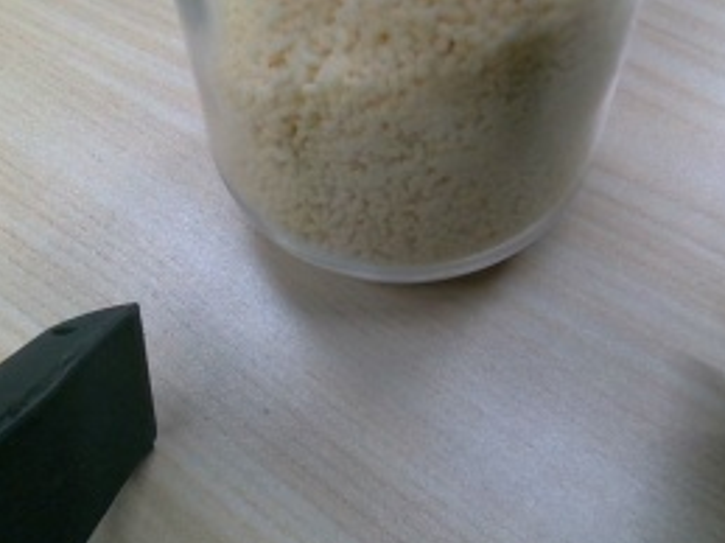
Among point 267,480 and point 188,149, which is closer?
point 267,480

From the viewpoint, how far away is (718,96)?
0.15 meters

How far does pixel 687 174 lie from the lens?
140mm

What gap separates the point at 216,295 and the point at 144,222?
0.088 feet

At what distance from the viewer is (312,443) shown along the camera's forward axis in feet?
0.37

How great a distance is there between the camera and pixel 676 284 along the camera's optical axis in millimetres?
126

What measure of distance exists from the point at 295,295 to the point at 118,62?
92mm

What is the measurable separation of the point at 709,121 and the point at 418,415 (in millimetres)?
106

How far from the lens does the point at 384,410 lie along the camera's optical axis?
11.5 centimetres

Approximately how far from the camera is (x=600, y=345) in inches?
4.71

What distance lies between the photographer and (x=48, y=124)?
0.16 m

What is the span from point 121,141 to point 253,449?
8.6 cm

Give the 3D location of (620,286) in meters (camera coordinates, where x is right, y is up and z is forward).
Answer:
(0.055, -0.003, 0.126)

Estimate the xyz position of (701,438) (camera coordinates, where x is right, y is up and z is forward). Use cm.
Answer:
(6.3, -3.1, 10.9)

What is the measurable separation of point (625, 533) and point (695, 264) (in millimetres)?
60

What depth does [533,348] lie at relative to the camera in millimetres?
119

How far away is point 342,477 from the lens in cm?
10.9

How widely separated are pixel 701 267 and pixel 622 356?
0.03 m

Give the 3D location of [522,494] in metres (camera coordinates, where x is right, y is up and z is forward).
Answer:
(0.028, -0.040, 0.106)

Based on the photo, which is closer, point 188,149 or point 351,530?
point 351,530
